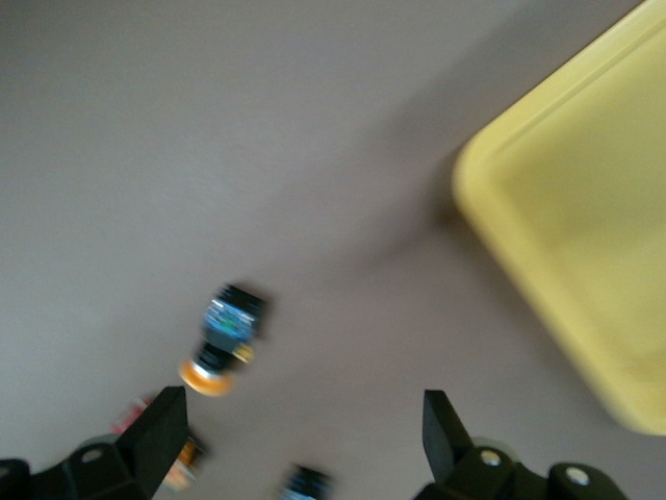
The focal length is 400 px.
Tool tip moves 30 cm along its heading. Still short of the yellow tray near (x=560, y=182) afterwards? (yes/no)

No

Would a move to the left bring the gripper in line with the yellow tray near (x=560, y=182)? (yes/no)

No

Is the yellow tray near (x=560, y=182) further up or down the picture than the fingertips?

Up

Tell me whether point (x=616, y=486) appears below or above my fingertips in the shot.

Below

